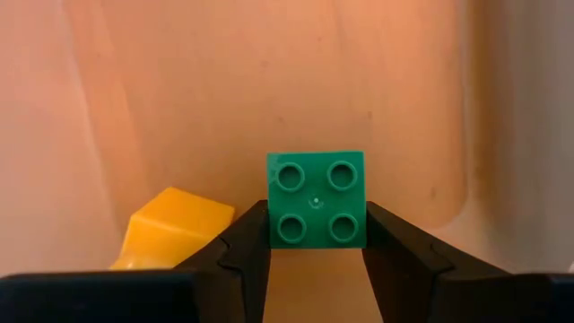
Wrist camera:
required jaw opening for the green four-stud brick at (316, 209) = 0.031 metres
